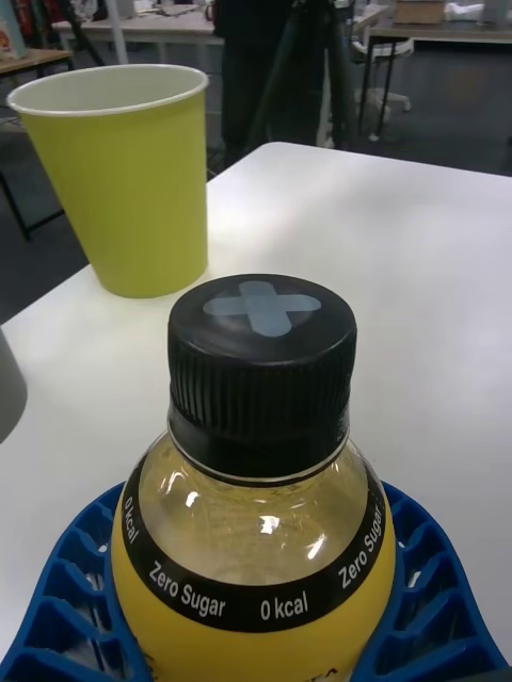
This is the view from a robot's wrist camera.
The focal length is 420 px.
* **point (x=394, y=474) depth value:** 357 millimetres
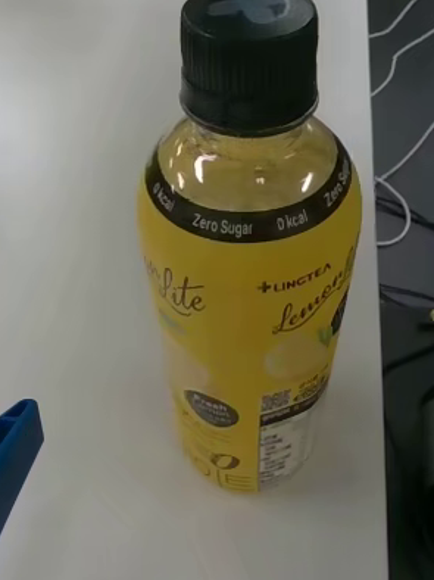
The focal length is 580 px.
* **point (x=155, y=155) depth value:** 149 millimetres
